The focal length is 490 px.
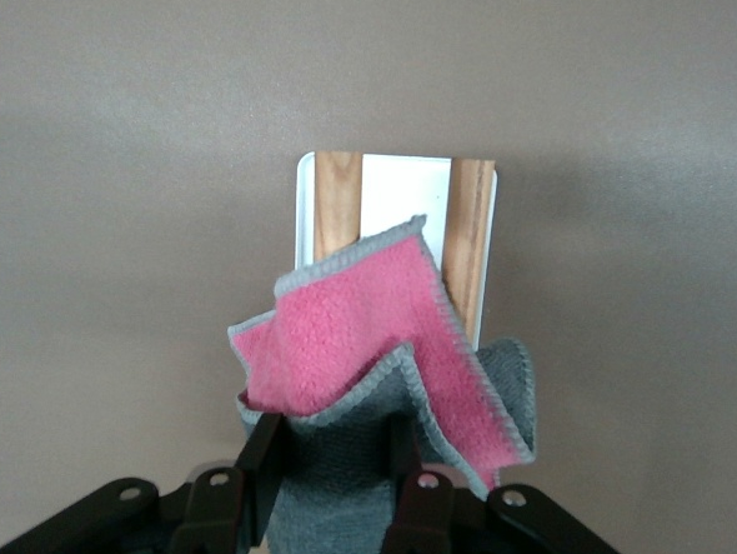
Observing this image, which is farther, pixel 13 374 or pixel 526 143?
pixel 13 374

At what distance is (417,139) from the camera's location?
26.1cm

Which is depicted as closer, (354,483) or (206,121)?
(354,483)

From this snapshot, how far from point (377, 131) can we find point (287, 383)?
159mm

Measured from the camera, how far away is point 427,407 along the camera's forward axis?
151mm

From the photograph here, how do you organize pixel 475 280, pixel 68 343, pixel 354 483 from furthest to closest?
pixel 68 343 > pixel 475 280 > pixel 354 483

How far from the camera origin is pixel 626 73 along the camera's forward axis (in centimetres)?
24.9

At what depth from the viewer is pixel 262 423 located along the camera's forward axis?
0.492 feet

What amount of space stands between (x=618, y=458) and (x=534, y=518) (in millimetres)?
239

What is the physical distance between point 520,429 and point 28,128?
29.7cm

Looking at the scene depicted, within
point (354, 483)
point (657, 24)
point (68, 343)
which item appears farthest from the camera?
point (68, 343)

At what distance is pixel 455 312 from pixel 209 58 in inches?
7.54

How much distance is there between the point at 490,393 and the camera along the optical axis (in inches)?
6.17

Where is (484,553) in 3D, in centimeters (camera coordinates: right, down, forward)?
(2.5, 6.0, 10.5)

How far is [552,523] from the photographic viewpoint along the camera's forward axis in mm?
100

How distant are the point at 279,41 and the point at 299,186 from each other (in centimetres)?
7.6

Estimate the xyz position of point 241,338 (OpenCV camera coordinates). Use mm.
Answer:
(-57, 27, 216)

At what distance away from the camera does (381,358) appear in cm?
15.0

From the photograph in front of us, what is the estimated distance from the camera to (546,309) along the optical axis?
0.918ft

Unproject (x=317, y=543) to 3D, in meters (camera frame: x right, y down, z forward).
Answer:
(-0.017, 0.087, 0.157)

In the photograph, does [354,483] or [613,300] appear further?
[613,300]

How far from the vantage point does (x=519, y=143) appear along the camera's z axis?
0.850 ft

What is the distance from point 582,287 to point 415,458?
7.35 inches
